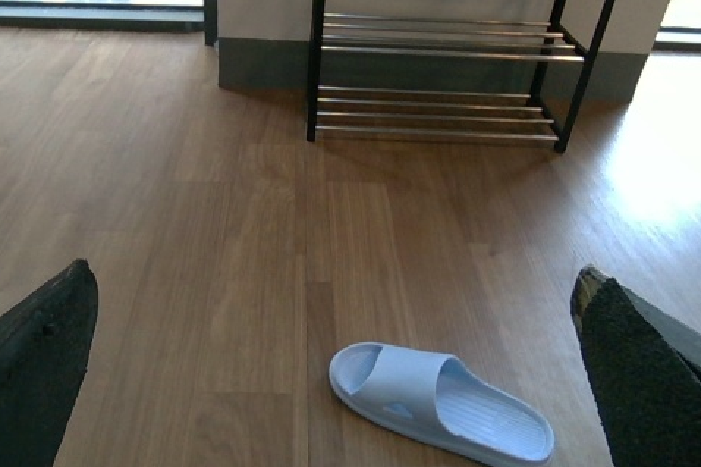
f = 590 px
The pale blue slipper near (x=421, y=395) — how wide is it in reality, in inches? Around 3.8 inches
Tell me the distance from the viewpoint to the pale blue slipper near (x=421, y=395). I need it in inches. Around 23.6 inches
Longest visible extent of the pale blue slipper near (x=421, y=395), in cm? Around 23.7 centimetres
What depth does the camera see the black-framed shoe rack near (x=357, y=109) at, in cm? Around 121.3 centimetres
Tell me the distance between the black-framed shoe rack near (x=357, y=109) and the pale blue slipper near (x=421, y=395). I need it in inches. Around 27.7 inches
